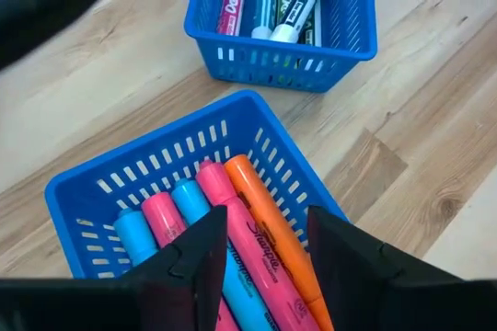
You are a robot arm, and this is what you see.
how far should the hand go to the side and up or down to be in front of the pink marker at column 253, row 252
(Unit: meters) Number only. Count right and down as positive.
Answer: -0.004, +0.040
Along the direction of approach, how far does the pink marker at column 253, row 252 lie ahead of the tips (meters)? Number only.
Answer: 0.037
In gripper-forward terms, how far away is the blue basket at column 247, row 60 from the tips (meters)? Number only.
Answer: 0.106
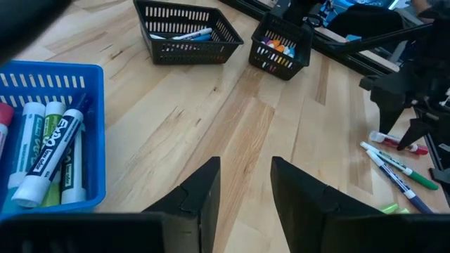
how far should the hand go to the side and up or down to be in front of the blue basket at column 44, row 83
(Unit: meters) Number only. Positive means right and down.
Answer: -0.197, -0.020
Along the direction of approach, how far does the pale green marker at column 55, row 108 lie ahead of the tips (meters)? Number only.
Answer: 0.133
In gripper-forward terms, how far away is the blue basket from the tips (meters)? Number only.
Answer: 0.136
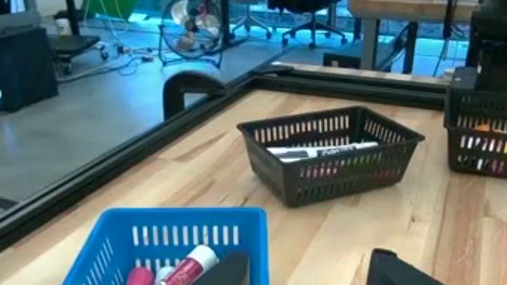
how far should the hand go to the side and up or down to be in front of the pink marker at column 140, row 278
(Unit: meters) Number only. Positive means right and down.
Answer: -0.097, +0.110
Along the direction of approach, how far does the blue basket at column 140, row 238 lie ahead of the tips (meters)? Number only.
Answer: 0.205
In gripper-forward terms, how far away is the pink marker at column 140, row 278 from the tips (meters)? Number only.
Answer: 0.188
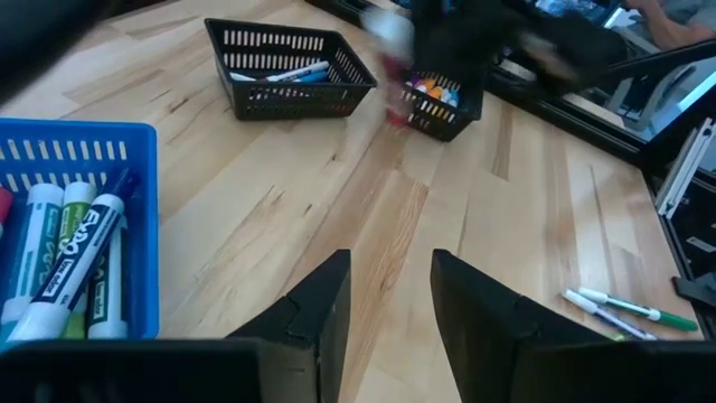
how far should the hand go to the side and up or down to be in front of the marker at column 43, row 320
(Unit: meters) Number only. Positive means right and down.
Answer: -0.161, +0.055
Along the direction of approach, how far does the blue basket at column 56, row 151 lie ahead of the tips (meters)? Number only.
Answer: 0.131
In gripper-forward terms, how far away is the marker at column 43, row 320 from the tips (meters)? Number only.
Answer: 0.045
